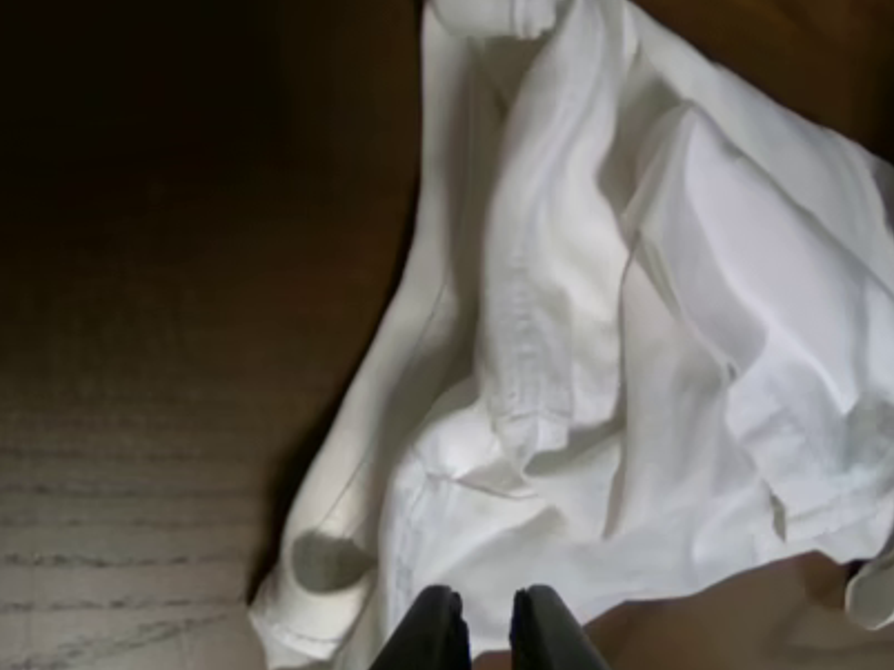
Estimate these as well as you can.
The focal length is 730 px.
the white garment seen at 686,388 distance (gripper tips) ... 12.1 cm
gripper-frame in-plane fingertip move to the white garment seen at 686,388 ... right: 5.4 cm, down: 2.2 cm
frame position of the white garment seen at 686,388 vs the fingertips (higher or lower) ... higher
